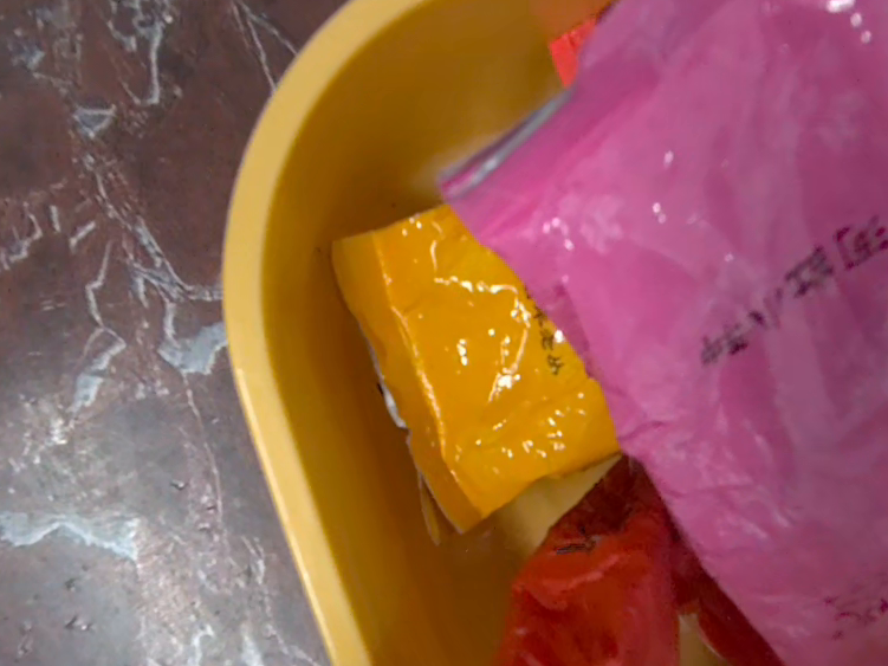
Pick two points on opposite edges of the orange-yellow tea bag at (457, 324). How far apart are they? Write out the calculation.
Actual size ≈ 4.9 cm
Edge pixels: (405, 220), (535, 480)
Size in pixels = sqrt((535 - 405)^2 + (480 - 220)^2) = 291 px
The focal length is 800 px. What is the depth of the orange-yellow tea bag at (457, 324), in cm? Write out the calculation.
Distance from the camera = focal length * actual size / size in pixels = 800 * 4.9 / 291 = 13.5 cm
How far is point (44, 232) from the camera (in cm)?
17.4
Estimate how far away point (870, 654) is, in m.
0.140
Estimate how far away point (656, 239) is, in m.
0.101
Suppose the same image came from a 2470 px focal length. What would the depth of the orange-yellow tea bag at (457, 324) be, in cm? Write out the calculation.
Distance from the camera = focal length * actual size / size in pixels = 2470 * 4.9 / 291 = 41.6 cm
